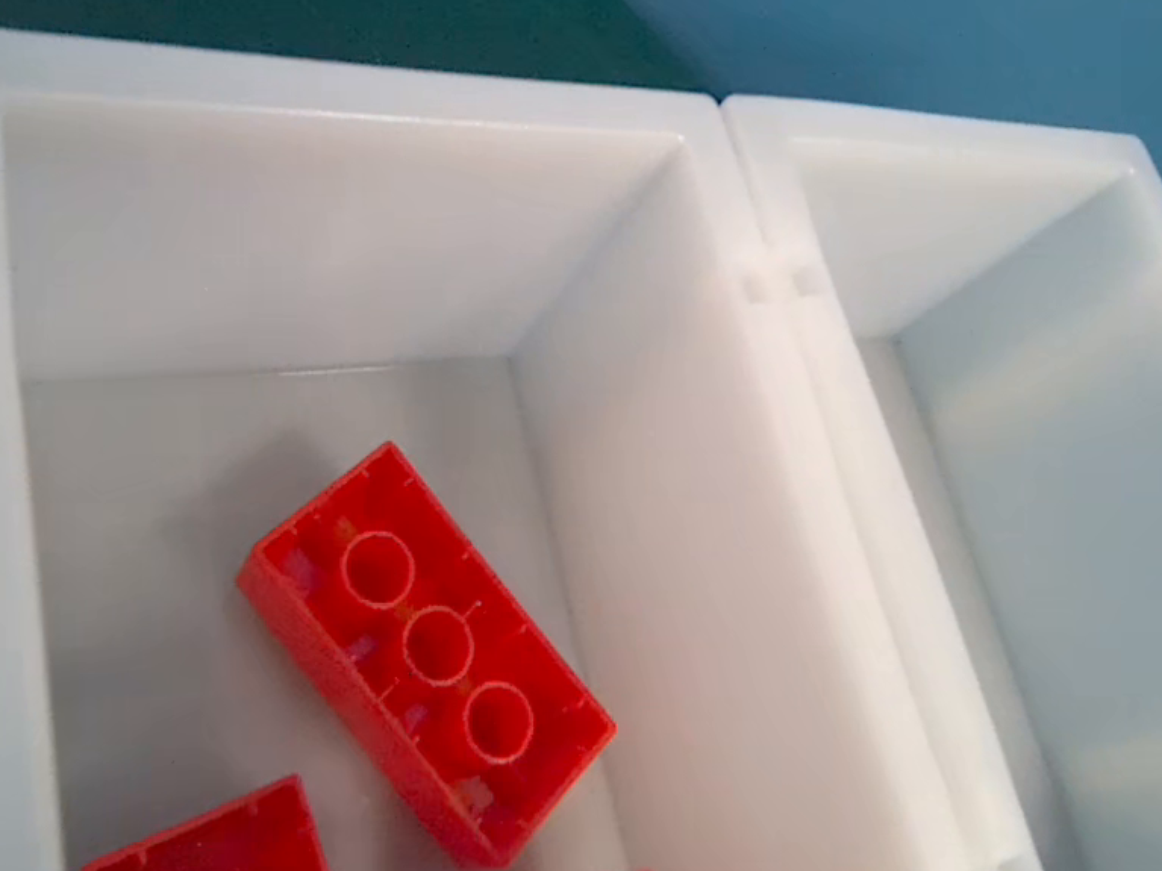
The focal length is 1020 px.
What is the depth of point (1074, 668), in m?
0.245
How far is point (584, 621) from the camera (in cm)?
20.8
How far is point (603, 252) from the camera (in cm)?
18.7
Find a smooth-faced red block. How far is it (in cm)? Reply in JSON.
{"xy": [370, 583], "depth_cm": 17.1}
